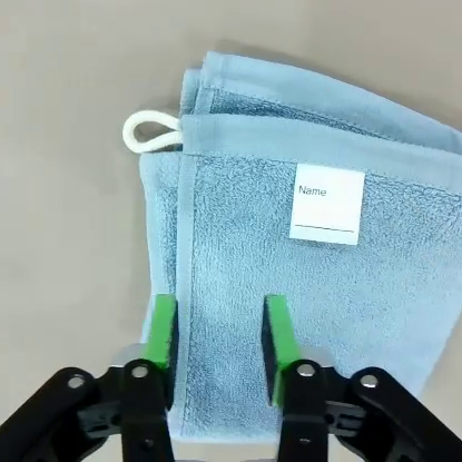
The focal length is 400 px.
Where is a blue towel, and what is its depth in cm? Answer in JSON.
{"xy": [328, 262], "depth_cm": 18.4}
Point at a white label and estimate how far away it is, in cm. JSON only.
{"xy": [327, 204], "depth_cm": 18.1}
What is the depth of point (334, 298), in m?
0.184
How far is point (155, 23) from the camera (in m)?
0.175
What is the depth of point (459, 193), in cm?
17.3
